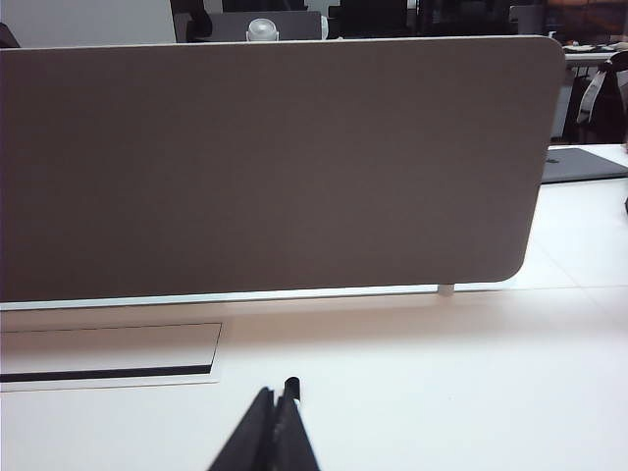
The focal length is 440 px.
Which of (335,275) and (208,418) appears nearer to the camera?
(208,418)

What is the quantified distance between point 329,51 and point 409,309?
0.35 m

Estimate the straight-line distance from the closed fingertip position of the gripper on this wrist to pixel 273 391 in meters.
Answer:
0.42

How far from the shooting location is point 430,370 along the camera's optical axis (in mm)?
519

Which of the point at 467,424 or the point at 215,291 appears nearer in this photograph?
the point at 467,424

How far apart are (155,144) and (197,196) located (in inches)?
3.02

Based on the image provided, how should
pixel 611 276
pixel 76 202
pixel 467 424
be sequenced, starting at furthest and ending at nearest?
pixel 611 276
pixel 76 202
pixel 467 424

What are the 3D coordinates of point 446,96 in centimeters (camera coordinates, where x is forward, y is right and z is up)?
(50.4, 14.3, 15.5)

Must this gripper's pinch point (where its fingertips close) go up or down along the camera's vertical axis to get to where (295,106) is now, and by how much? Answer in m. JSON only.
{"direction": "up", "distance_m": 0.180}

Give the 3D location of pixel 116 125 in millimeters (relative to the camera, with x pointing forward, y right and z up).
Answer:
(499, -226, 121)

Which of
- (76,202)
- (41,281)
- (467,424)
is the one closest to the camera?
(467,424)

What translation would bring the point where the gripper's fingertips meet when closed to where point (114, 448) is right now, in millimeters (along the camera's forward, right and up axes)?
(337, -189, -170)

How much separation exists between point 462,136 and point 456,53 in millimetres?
94

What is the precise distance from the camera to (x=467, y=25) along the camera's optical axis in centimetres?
251.2

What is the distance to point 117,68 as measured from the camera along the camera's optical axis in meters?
0.47

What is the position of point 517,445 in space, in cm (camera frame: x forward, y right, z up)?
(42.9, 18.9, -20.3)

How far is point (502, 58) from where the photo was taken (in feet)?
1.60

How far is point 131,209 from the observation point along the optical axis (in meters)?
0.55

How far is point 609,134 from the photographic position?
298.8 cm

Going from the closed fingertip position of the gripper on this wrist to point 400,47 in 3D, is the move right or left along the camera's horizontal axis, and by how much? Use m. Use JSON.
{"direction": "right", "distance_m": 0.095}

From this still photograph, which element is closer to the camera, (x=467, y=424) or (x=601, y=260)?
(x=467, y=424)

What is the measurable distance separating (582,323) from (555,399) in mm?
158

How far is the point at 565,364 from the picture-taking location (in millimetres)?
523

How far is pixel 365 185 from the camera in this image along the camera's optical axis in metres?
0.55

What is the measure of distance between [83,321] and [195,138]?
0.31m

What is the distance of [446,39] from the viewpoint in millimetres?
477

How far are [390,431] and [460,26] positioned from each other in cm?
258.4
